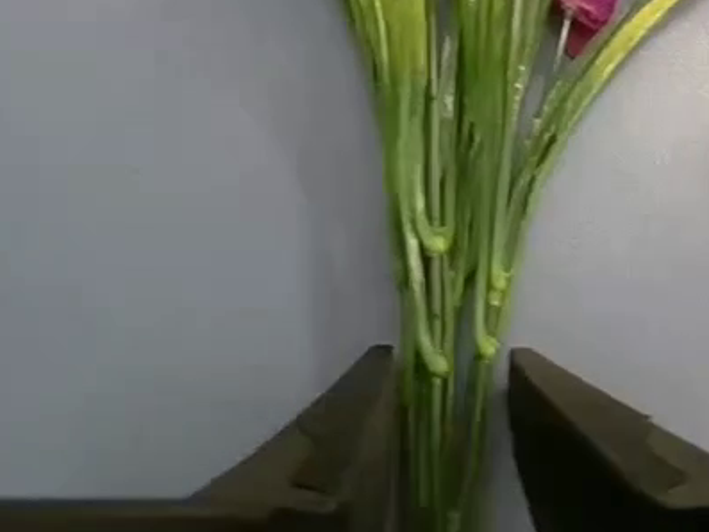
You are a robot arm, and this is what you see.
1. distance camera the spot at pixel (377, 49)
125 mm
2. Locate the bundled green stems with one point. Don't guess: give "NOT_FOUND" if it isn't shown.
(447, 322)
3. From the camera, how far is the spot at pixel (249, 190)?
122 mm
